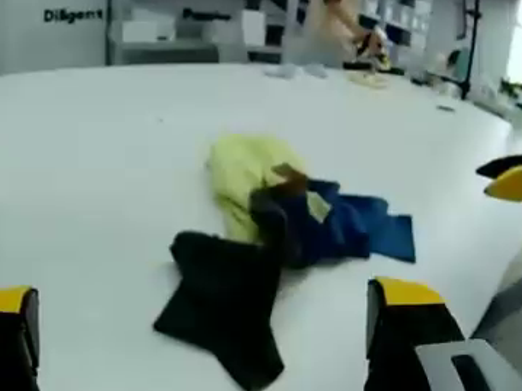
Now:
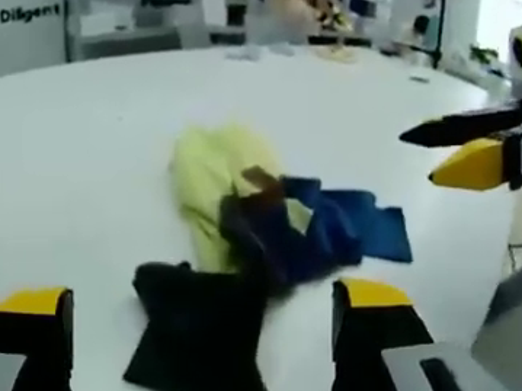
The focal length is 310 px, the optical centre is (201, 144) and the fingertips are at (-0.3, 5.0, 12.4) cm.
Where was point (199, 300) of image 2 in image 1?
[227, 267]
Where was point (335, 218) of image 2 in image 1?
[349, 217]
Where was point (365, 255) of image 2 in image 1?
[373, 251]
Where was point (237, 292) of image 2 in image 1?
[257, 261]
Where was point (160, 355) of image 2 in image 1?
[188, 309]
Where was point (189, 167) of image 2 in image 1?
[224, 165]
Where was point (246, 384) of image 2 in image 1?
[260, 341]
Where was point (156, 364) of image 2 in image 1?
[184, 318]
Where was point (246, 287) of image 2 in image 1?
[265, 257]
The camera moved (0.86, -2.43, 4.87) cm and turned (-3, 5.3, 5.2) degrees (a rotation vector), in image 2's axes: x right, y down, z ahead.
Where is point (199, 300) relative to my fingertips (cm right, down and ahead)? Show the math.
Same point in image 1: (227, 267)
Lens distortion: too large to triangulate
Depth: about 18.7 cm
Right of the camera: about -0.1 cm
Down from the camera: about 10.3 cm
Offset = (right, down, depth) - fingertips = (-0.1, 10.3, 18.7) - (-0.3, 5.0, 12.4) = (0.2, 5.3, 6.3) cm
Would closing now pinch that exact spot? no
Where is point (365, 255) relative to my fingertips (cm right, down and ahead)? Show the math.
Same point in image 1: (373, 251)
Lens distortion: large, but it has little effect on this depth
Corrected for the turn = (373, 251) rotated by (3, -5.3, -5.2) degrees = (343, 215)
Shift in y = 215 - 255 = -40 px
Pixels from centre = 215 - 144 = 71 px
Depth = (focal length * move down - pixels from centre * move ahead) / shift = (310 * (-2.43) - 71 * 4.87) / (-40) = (-753.3 - 345.77) / (-40) = -1099.07 / (-40) = 27.5 cm
Right of the camera: about 17.1 cm
Down from the camera: about 11.6 cm
Offset = (right, down, depth) - fingertips = (17.1, 11.6, 27.5) - (-0.3, 5.0, 12.4) = (17.4, 6.6, 15.1) cm
Would closing now pinch that exact spot? no
